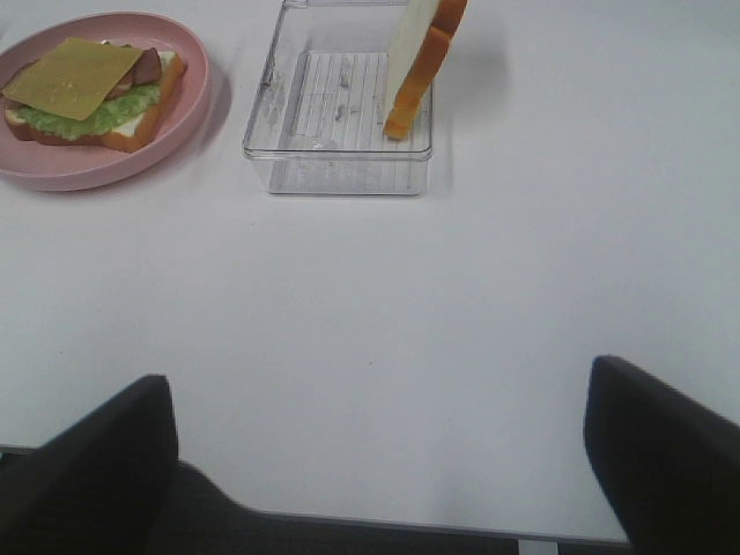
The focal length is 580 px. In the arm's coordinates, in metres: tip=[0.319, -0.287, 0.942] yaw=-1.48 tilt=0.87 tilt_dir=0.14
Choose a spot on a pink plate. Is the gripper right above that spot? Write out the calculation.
Pink plate: pixel (44, 168)
Going straight down, the gripper lands at: (387, 508)
Error right in the image: about -0.261 m
Error up in the image: about 0.251 m
Image right, in the arm's axes = (cos(yaw), sin(yaw)) = (cos(-1.48), sin(-1.48)) = (0.091, -0.996)
Image up, in the arm's axes = (-sin(yaw), cos(yaw)) = (0.996, 0.091)
Move = error right * image right + error up * image up = -0.261 * (0.091, -0.996) + 0.251 * (0.996, 0.091) = (0.226, 0.283) m
Goal = tip + move = (0.319, -0.287) + (0.226, 0.283) = (0.545, -0.004) m
Length of the move = sqrt(0.226^2 + 0.283^2) = 0.362 m
Lined up (within 0.02 m)? 0.362 >= 0.02, so no
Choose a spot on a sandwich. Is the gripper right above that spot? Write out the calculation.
Sandwich: pixel (90, 93)
Going straight down, the gripper lands at: (387, 508)
Error right in the image: about -0.223 m
Error up in the image: about 0.303 m
Image right, in the arm's axes = (cos(yaw), sin(yaw)) = (cos(-1.48), sin(-1.48)) = (0.091, -0.996)
Image up, in the arm's axes = (-sin(yaw), cos(yaw)) = (0.996, 0.091)
Move = error right * image right + error up * image up = -0.223 * (0.091, -0.996) + 0.303 * (0.996, 0.091) = (0.281, 0.250) m
Goal = tip + move = (0.319, -0.287) + (0.281, 0.250) = (0.600, -0.037) m
Length of the move = sqrt(0.281^2 + 0.250^2) = 0.376 m
Lined up (within 0.02 m)? 0.376 >= 0.02, so no
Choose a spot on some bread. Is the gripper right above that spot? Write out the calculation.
Bread: pixel (420, 45)
Going straight down, the gripper lands at: (387, 508)
Error right in the image: about 0.029 m
Error up in the image: about 0.277 m
Image right, in the arm's axes = (cos(yaw), sin(yaw)) = (cos(-1.48), sin(-1.48)) = (0.091, -0.996)
Image up, in the arm's axes = (-sin(yaw), cos(yaw)) = (0.996, 0.091)
Move = error right * image right + error up * image up = 0.029 * (0.091, -0.996) + 0.277 * (0.996, 0.091) = (0.279, -0.004) m
Goal = tip + move = (0.319, -0.287) + (0.279, -0.004) = (0.598, -0.291) m
Length of the move = sqrt(0.279^2 + (-0.004)^2) = 0.279 m
Lined up (within 0.02 m)? 0.279 >= 0.02, so no
